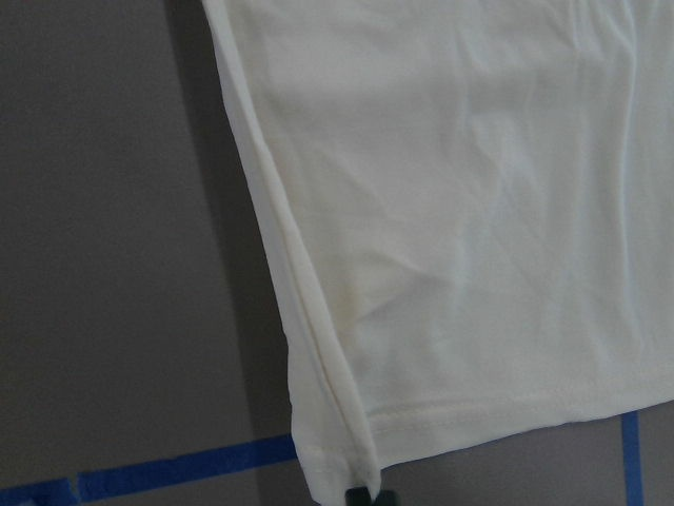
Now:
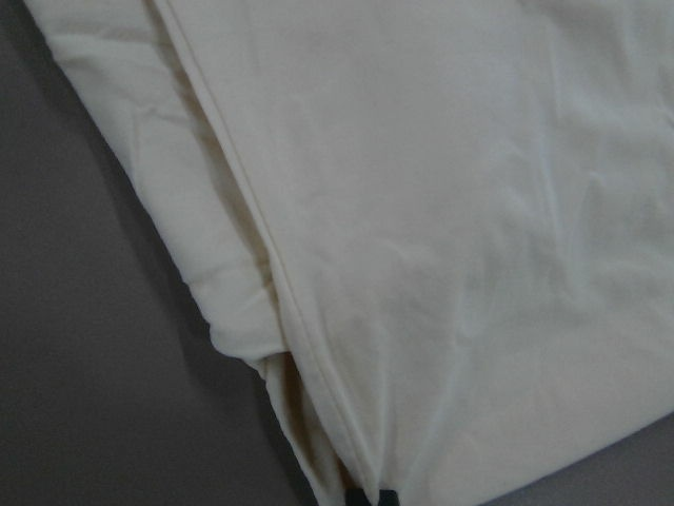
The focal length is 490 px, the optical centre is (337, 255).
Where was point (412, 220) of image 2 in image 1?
out of view
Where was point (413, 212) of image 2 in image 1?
out of view
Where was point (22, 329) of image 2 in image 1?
out of view
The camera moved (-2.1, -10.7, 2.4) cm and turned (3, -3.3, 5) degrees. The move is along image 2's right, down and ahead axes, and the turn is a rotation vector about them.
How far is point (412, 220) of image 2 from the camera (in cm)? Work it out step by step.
In image 1: out of view, so can't triangulate
Depth ~ 17.6 cm
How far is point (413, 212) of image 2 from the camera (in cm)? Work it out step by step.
In image 1: out of view, so can't triangulate
Depth ~ 17.7 cm
